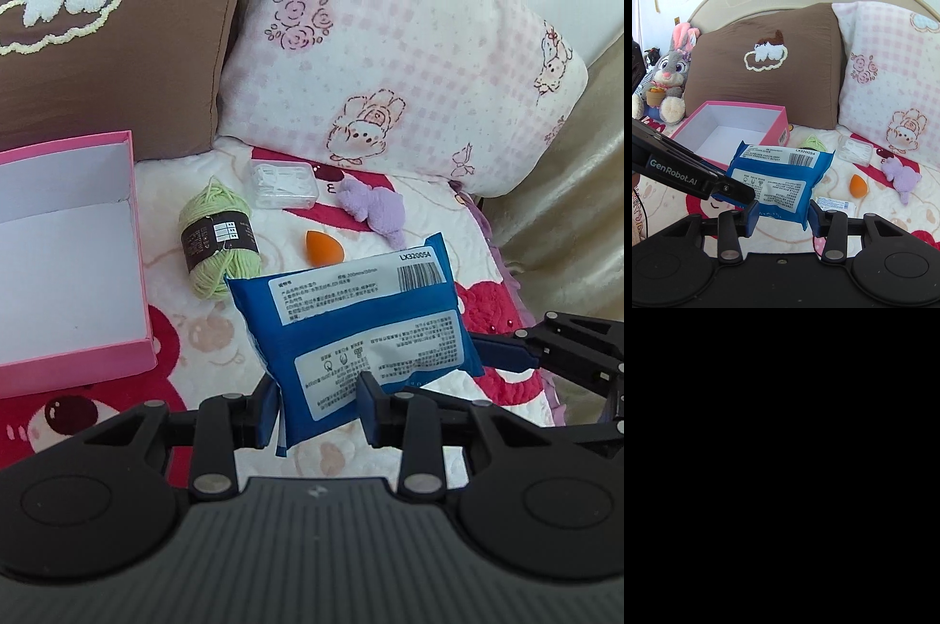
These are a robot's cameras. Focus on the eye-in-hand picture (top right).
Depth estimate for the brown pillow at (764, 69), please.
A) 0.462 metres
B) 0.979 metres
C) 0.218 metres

A)

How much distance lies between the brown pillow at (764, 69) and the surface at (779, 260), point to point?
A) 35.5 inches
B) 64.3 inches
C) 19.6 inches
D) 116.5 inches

C)

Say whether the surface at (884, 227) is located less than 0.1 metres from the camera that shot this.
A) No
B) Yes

B)

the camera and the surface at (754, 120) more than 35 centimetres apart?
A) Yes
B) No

A)

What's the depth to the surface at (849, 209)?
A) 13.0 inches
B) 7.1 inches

A)

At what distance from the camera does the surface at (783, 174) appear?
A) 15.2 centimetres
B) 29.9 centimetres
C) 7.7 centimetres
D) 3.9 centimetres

A)

